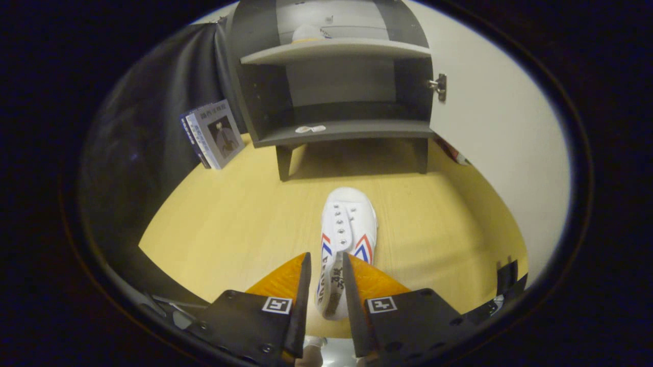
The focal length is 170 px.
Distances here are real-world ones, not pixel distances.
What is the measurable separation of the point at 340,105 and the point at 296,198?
1.104 ft

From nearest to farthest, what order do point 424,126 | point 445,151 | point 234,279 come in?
1. point 234,279
2. point 424,126
3. point 445,151

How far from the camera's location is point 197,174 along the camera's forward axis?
18.41 inches

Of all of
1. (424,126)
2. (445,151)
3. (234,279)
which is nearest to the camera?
(234,279)

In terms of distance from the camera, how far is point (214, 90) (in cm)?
54.0

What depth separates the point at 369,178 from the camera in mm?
349

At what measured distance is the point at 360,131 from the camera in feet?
0.850

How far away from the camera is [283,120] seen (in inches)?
14.41

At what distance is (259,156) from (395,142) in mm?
408

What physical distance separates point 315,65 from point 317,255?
57.6 cm

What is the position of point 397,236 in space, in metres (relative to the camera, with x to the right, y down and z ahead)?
(0.108, 0.086, 0.245)

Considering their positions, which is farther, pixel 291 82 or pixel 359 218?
pixel 291 82

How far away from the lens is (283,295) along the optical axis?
0.252ft

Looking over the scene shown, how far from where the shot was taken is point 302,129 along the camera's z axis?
290 mm

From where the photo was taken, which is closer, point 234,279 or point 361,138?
point 234,279

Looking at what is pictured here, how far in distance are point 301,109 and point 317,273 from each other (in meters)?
0.476

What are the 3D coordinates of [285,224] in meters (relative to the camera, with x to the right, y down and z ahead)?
(-0.081, 0.071, 0.292)

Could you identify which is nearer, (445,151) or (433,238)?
(433,238)

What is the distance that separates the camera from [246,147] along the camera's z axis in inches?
21.32

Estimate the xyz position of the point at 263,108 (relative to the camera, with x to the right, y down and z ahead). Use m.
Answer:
(-0.134, -0.188, 0.278)

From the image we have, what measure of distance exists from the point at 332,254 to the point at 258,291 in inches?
4.35

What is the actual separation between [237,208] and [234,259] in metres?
0.133

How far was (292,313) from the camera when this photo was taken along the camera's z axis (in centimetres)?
6.0
